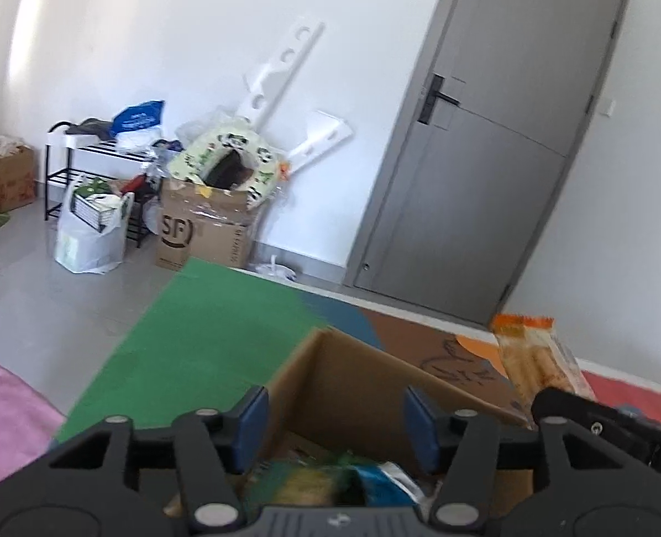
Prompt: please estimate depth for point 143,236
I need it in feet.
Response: 6 ft

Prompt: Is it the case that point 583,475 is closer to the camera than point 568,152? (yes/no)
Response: yes

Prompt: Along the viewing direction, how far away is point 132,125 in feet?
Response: 5 ft

